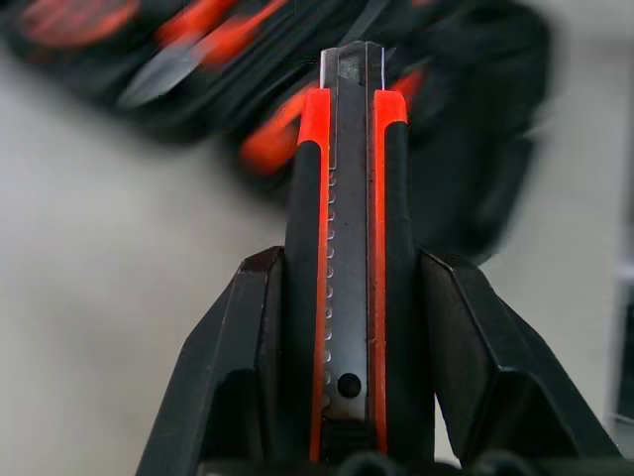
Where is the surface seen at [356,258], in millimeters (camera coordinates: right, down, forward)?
(9, 4, 86)

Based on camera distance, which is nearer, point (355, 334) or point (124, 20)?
point (355, 334)

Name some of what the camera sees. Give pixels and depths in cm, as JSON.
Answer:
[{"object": "long utility knife", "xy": [349, 267], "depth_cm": 8.6}]

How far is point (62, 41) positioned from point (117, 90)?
0.123 ft

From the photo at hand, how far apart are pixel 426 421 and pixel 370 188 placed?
52 millimetres

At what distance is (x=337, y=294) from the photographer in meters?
0.083

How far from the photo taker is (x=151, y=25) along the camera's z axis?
0.191 metres

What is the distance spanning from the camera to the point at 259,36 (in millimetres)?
195

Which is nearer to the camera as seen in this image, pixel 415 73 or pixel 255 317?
pixel 255 317

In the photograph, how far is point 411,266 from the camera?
0.087m

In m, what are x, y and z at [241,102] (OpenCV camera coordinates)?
(-0.035, -0.063, 0.180)

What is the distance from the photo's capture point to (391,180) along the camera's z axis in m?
0.096

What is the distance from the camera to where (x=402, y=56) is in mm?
217

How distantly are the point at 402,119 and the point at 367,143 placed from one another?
14mm

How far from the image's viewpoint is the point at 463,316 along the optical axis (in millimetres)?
66

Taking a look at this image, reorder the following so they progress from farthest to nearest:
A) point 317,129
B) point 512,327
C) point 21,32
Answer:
point 21,32 > point 317,129 > point 512,327

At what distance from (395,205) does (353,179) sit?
1.2 cm

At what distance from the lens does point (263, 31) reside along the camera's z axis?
0.196m
